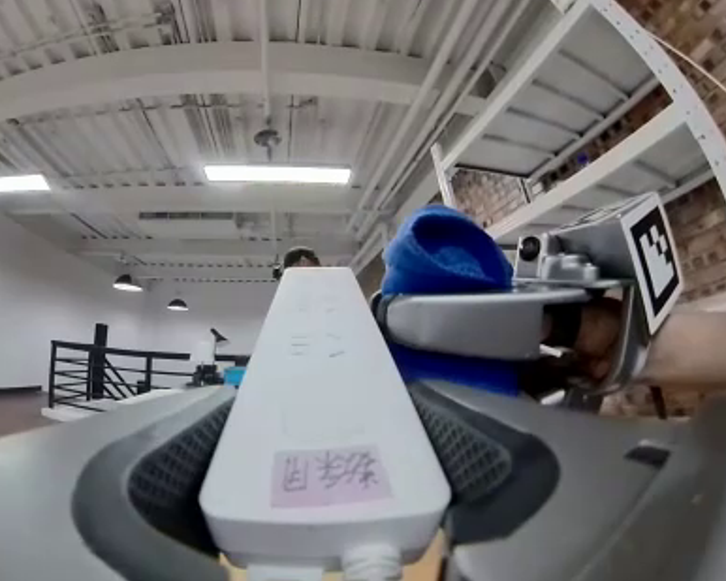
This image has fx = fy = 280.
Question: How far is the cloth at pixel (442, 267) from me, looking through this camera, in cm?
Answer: 13.0cm.

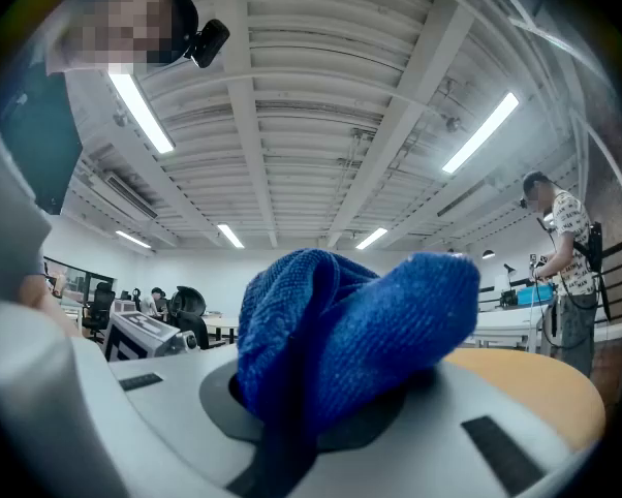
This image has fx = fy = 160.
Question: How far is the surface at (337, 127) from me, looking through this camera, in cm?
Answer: 152.2cm.

